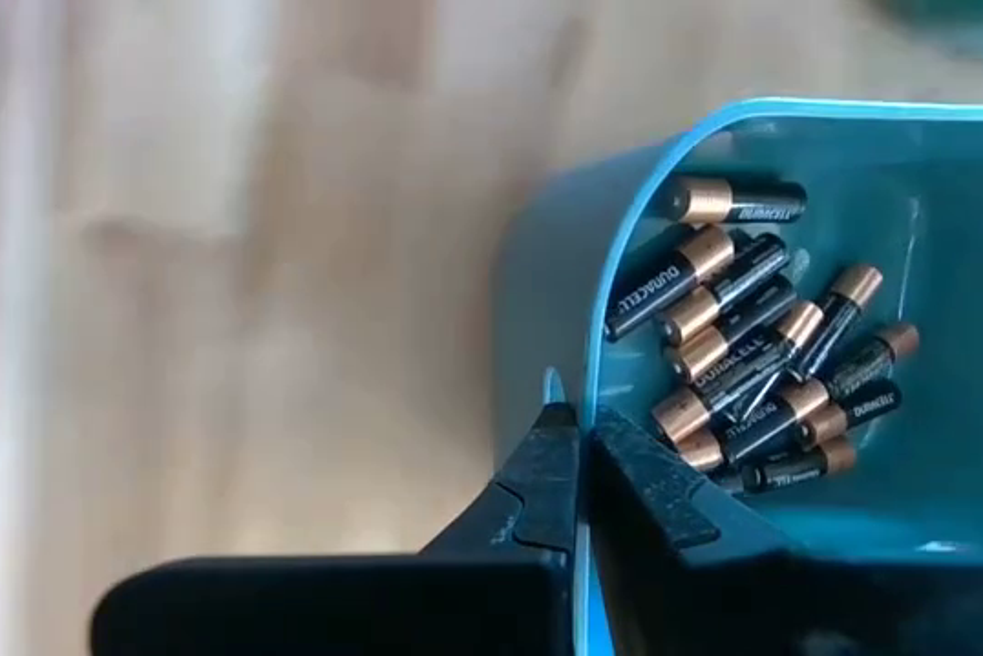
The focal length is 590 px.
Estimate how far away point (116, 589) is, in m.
0.04
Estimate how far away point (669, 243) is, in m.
0.20
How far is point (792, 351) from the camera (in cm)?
21.0
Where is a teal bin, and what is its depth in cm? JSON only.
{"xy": [952, 189], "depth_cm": 20.2}
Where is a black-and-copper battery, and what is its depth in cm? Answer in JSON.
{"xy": [762, 256], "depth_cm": 20.2}
